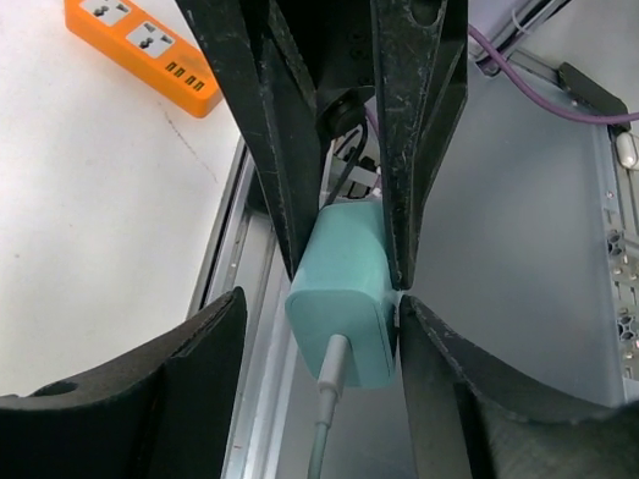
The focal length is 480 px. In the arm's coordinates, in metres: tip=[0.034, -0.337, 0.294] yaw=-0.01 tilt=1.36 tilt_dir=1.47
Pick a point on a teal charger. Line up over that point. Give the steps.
Teal charger: at (341, 293)
Where the gripper would land: (322, 304)
Error right in the image ≈ -0.004 m
Error up in the image ≈ -0.005 m (measured parallel to the ground, though from here the point appears above the landing spot)
Image right, in the arm's axes = (cos(yaw), sin(yaw)) = (cos(-0.01), sin(-0.01)) = (1.000, -0.010)
Image up, in the arm's axes = (-sin(yaw), cos(yaw)) = (0.010, 1.000)
Move = error right × image right + error up × image up = -0.004 × (1.000, -0.010) + (-0.005) × (0.010, 1.000) = (-0.004, -0.005) m
New position = tip + move = (0.034, -0.337) + (-0.004, -0.005) = (0.030, -0.342) m
Distance to move = √((-0.004)² + (-0.005)²) = 0.006 m
Lined up already (within 0.02 m)? 0.006 < 0.02, so yes
